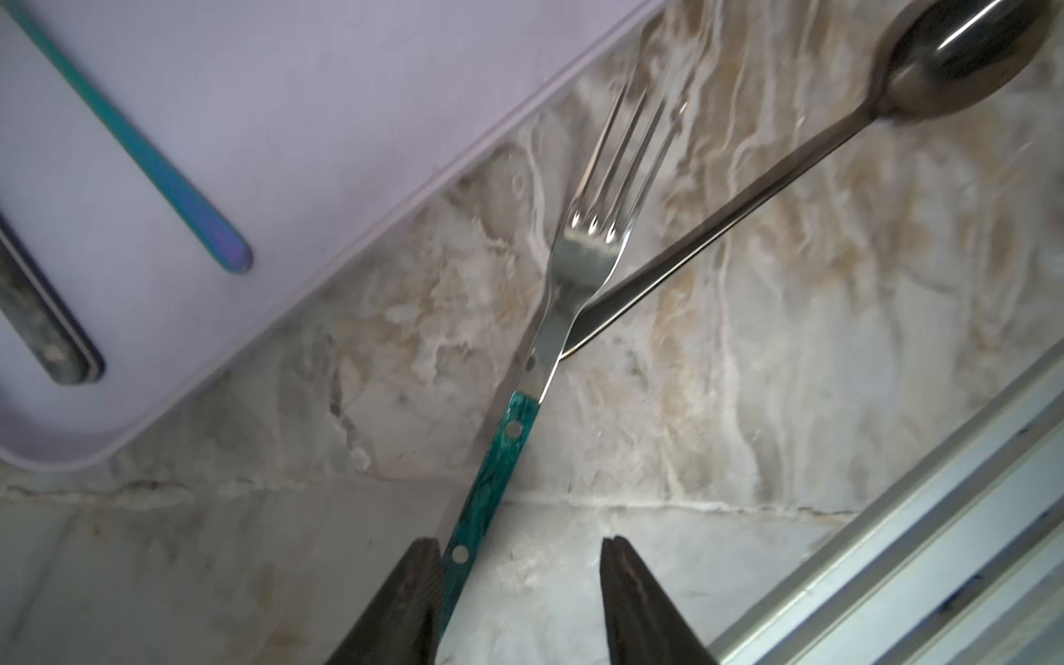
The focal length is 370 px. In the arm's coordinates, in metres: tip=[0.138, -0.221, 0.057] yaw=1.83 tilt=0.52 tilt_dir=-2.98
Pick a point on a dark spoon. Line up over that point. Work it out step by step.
Dark spoon: at (967, 57)
Where the gripper would land: (520, 487)
Gap right in the picture ≈ 0.161 m
Gap up in the picture ≈ 0.148 m
Picture right, in the arm's axes = (cos(yaw), sin(yaw)) = (cos(1.83), sin(1.83)) = (-0.256, 0.967)
Picture up, in the arm's axes = (-sin(yaw), cos(yaw)) = (-0.967, -0.256)
Move = gap right × picture right + gap up × picture up = 0.161 × (-0.256, 0.967) + 0.148 × (-0.967, -0.256) = (-0.184, 0.118) m
New position = tip + move = (0.138, -0.221) + (-0.184, 0.118) = (-0.046, -0.103) m
Length of the move = √((-0.184)² + 0.118²) = 0.219 m
Already lined up (within 0.02 m)? 0.219 ≥ 0.02, so no
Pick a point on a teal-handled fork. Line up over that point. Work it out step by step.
Teal-handled fork: at (584, 252)
Where the gripper would land: (520, 487)
Gap right in the picture ≈ 0.025 m
Gap up in the picture ≈ 0.084 m
Picture right, in the arm's axes = (cos(yaw), sin(yaw)) = (cos(1.83), sin(1.83)) = (-0.256, 0.967)
Picture up, in the arm's axes = (-sin(yaw), cos(yaw)) = (-0.967, -0.256)
Move = gap right × picture right + gap up × picture up = 0.025 × (-0.256, 0.967) + 0.084 × (-0.967, -0.256) = (-0.088, 0.003) m
New position = tip + move = (0.138, -0.221) + (-0.088, 0.003) = (0.050, -0.218) m
Length of the move = √((-0.088)² + 0.003²) = 0.088 m
Already lined up (within 0.02 m)? 0.088 ≥ 0.02, so no
